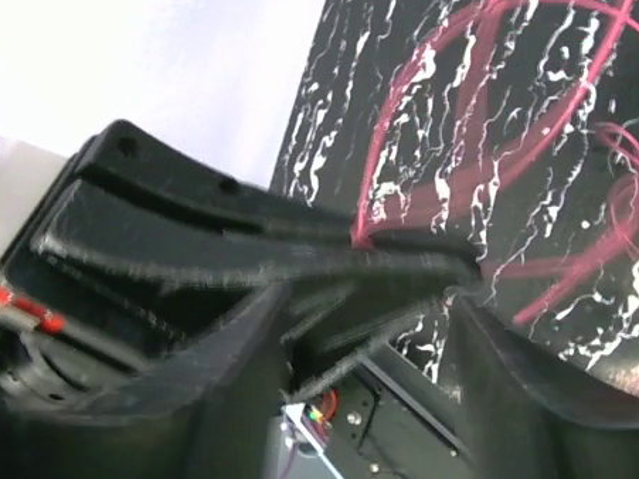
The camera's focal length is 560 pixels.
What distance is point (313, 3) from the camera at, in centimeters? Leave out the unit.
77.0
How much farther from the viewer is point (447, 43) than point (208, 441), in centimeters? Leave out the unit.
48.2
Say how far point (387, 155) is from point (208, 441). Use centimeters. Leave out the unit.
56.0
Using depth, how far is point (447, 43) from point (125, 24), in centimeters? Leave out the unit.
40.2
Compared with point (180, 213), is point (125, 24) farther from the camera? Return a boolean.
true
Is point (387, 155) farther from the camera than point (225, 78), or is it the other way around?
point (225, 78)
